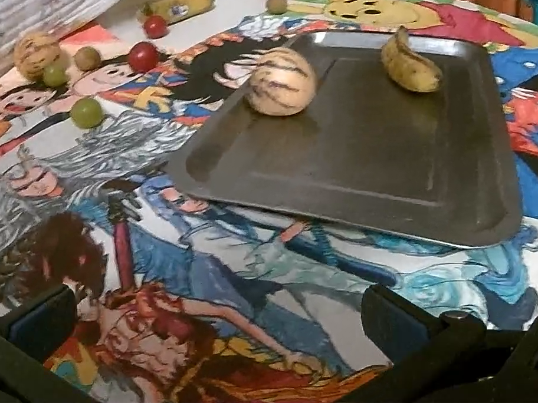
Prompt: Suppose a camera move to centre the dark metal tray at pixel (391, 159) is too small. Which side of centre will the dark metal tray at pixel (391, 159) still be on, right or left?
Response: right

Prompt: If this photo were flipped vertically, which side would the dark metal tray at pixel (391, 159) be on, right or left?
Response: right

